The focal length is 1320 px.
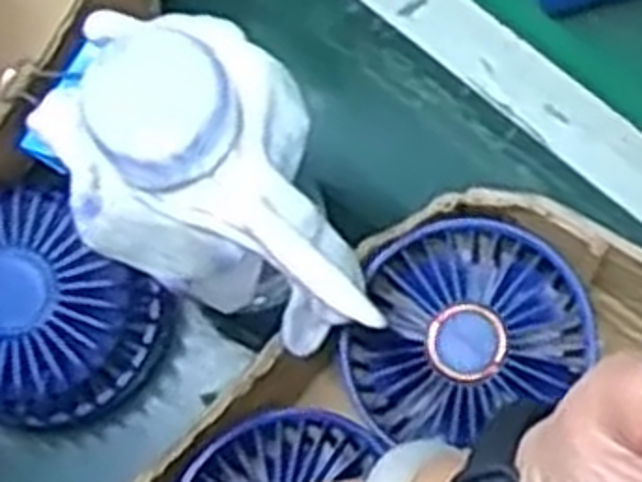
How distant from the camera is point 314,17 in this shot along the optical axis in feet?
1.786

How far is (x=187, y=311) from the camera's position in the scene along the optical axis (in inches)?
20.34

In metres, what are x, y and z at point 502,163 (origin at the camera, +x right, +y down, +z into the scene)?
(0.071, -0.030, 0.511)

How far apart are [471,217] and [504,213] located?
0.012 metres

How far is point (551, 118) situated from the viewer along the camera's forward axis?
52.5cm

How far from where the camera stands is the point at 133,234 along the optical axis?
390mm

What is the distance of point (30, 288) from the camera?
47.5 cm

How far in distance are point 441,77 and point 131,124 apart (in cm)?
18.1

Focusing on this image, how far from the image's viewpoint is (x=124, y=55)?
1.284ft

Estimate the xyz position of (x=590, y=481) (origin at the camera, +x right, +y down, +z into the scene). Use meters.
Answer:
(0.060, 0.054, 0.288)

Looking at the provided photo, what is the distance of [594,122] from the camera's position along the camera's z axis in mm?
527

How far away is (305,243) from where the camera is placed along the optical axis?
0.392m

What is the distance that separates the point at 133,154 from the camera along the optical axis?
38.3cm

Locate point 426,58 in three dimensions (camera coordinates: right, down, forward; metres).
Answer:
(0.043, -0.073, 0.532)

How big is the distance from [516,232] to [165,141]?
13.6 centimetres

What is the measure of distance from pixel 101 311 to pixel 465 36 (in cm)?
18.5
